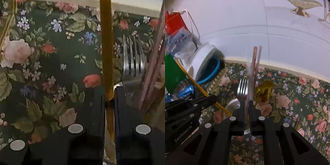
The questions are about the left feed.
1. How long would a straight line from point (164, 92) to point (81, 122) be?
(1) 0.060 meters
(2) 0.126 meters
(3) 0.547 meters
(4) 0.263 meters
2
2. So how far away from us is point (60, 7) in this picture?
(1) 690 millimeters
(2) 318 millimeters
2
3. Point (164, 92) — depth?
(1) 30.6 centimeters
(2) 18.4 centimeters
2
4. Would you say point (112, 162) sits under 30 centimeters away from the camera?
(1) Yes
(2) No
1
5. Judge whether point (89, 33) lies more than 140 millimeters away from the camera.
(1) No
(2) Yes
2
